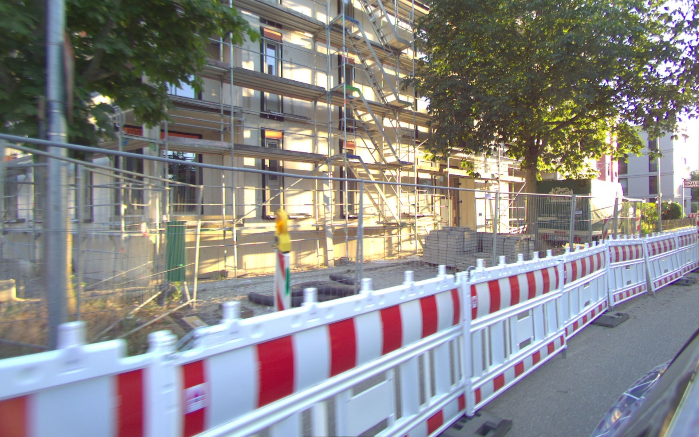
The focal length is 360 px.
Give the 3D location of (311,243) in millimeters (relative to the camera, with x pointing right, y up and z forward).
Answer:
(-1126, -926, 12142)

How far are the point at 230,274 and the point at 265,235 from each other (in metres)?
1.65

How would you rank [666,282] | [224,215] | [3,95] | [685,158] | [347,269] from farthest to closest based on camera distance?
[685,158], [224,215], [347,269], [666,282], [3,95]

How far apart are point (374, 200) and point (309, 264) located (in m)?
3.73

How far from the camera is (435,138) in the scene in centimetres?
1199

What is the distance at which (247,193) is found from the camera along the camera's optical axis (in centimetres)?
1085

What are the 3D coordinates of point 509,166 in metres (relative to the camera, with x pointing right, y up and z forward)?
(9.28, 2.62, 20.40)

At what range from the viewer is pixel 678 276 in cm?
767

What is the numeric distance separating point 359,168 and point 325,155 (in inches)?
103

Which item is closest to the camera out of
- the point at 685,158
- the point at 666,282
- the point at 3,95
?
the point at 3,95

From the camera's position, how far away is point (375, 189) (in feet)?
40.6

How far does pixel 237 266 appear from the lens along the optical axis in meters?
10.6

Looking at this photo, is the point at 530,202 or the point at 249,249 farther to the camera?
the point at 530,202

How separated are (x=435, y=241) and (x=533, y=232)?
4.46 meters

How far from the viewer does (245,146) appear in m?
9.59

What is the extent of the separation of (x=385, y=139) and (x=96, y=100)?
11.0 metres

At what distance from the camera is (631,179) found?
50.2 metres

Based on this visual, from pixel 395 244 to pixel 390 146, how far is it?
3814 millimetres

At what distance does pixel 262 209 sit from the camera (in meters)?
11.1

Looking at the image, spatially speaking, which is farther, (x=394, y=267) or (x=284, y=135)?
(x=284, y=135)

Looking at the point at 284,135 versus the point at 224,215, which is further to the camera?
the point at 284,135

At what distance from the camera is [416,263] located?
429 inches

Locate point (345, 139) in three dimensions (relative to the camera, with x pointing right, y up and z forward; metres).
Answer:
(0.02, 2.60, 13.09)
